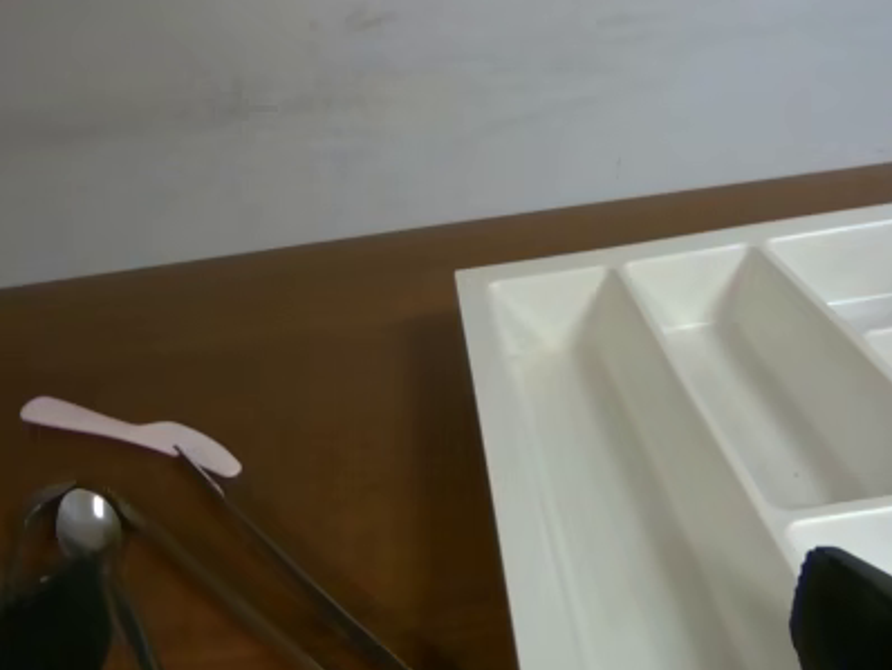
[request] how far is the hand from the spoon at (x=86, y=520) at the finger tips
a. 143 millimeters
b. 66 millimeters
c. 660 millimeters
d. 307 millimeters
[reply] d
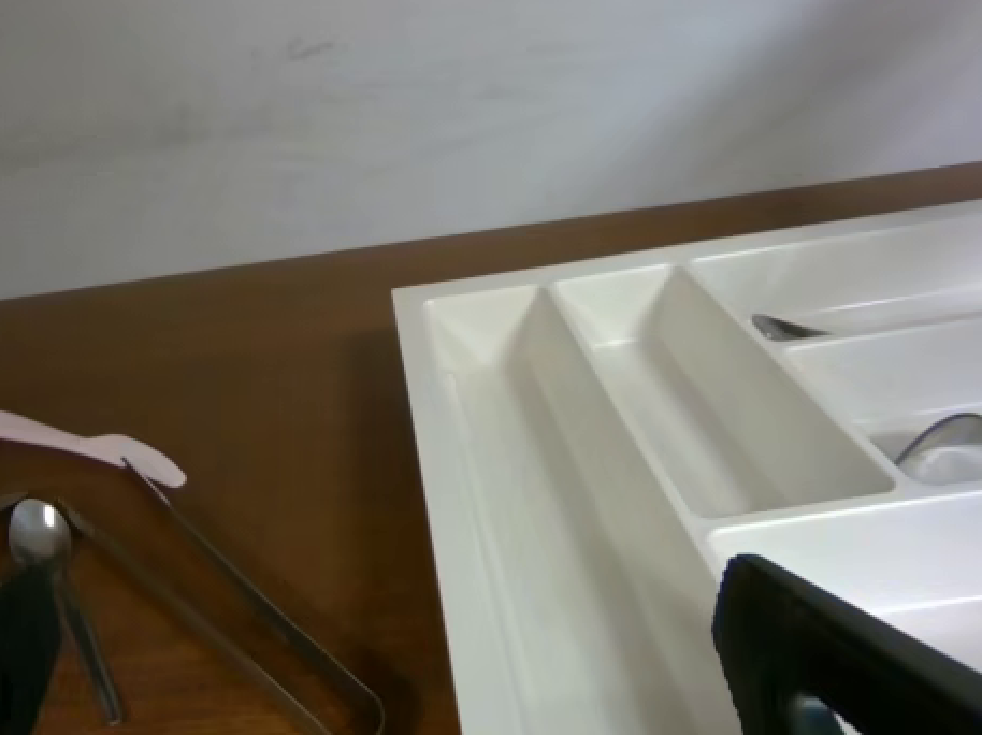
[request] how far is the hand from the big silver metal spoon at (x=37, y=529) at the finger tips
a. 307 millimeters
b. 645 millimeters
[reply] a
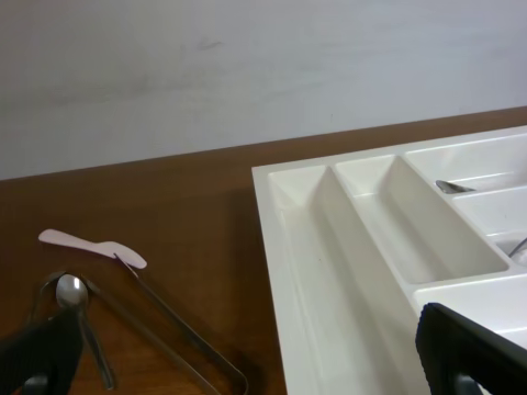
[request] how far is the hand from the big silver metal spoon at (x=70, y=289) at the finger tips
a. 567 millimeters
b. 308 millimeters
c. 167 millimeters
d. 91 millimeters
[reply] b
